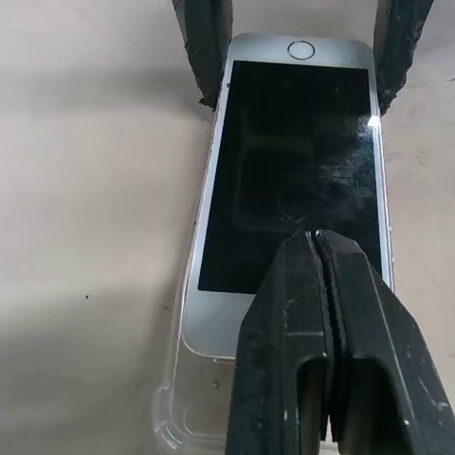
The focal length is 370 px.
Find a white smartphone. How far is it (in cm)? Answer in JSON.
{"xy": [296, 165], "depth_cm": 12.0}
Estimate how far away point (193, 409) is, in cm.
9.8
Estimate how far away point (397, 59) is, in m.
0.13
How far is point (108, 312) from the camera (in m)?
0.11
